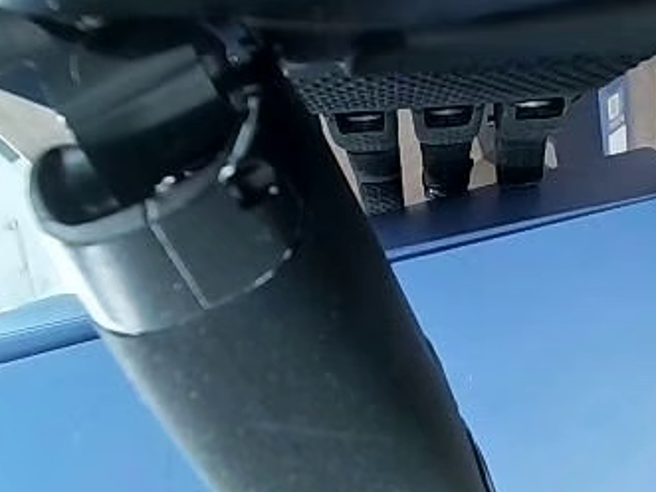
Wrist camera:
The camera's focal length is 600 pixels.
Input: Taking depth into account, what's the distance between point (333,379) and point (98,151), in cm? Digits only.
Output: 3.3
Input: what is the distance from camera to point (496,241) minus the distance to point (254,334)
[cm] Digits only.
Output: 8.1
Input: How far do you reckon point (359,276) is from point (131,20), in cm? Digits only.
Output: 3.3
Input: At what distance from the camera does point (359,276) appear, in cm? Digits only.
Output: 6.7
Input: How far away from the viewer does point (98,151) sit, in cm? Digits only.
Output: 6.0
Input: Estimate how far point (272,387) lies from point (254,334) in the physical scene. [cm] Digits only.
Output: 0.7
